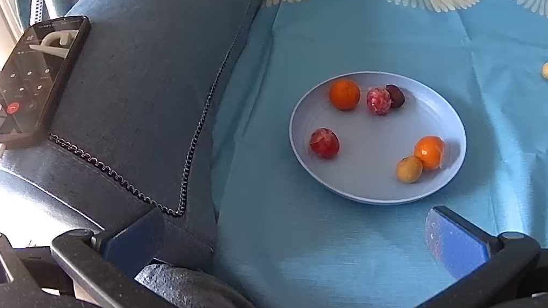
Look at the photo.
Edge to edge, the pale blue plate spans 199 mm.
The 3D distance between the blue patterned cloth located at [499, 129] and the phone located at [32, 81] comes to 509 mm.
In the depth comparison of the pale blue plate and the phone, the closer one is the phone.
In camera coordinates, the blue patterned cloth has a depth of 458 mm.
